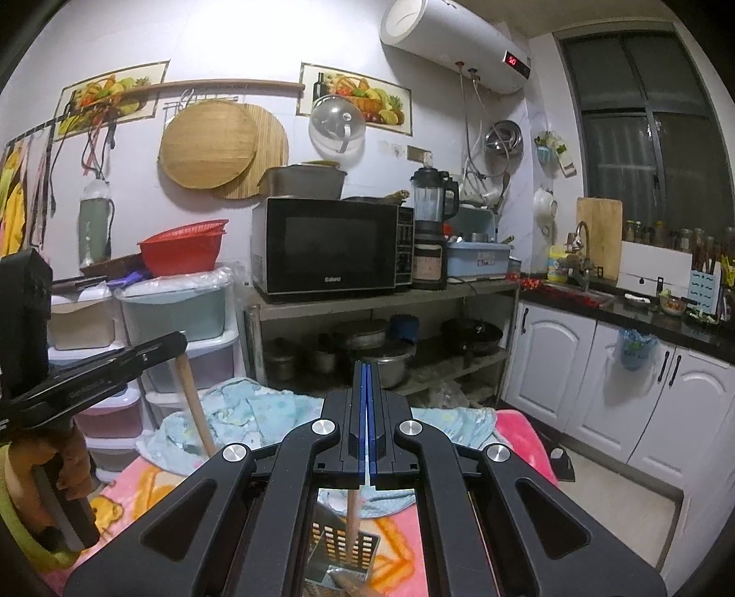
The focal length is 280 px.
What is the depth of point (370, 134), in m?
1.11
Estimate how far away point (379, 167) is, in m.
1.17
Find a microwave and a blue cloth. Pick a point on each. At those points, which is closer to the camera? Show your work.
Microwave: pixel (310, 247), depth ~ 73.0 cm
Blue cloth: pixel (248, 413), depth ~ 52.5 cm
Comparison: 52.5 < 73.0
Closer: blue cloth
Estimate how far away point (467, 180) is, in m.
1.40
